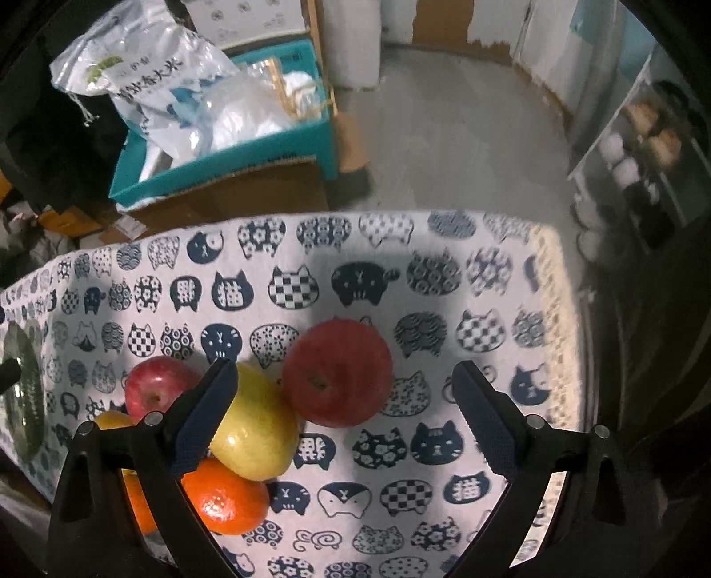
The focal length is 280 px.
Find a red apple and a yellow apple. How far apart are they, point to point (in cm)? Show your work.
Red apple: pixel (338, 371), depth ~ 14.6 cm
Yellow apple: pixel (256, 427), depth ~ 14.3 cm
Gap across the image ~ 6.2 cm
Depth gap = 14.6 - 14.3 = 0.3 cm
Total distance = sqrt(gap across the image**2 + depth gap**2) = sqrt(6.2**2 + 0.3**2) = 6.2 cm
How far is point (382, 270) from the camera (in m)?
0.200
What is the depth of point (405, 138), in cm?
73.2
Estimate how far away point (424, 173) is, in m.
0.688
